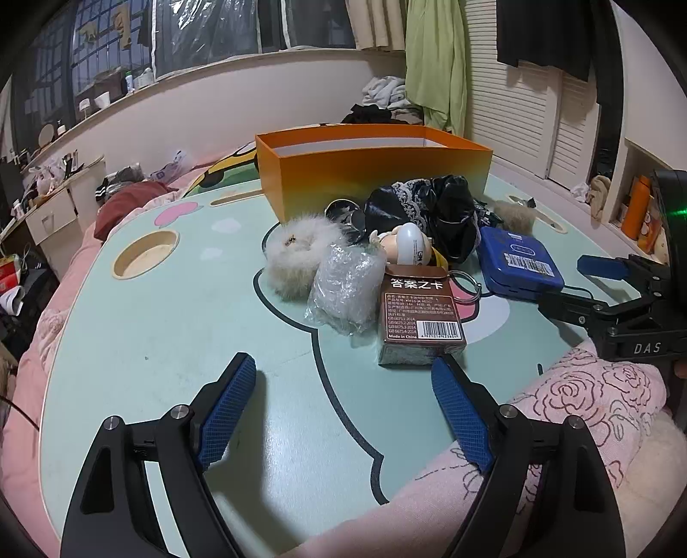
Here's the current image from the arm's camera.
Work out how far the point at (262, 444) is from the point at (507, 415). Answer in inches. 3.7 inches
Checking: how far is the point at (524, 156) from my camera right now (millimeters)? 792 millimeters or so.
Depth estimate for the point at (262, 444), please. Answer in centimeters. Roughly 9.3 centimeters from the viewpoint.
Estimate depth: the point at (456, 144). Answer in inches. The point at (456, 144) sits about 11.1 inches away.
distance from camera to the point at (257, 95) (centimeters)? Depth: 108.0 centimeters.
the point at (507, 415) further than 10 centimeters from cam No
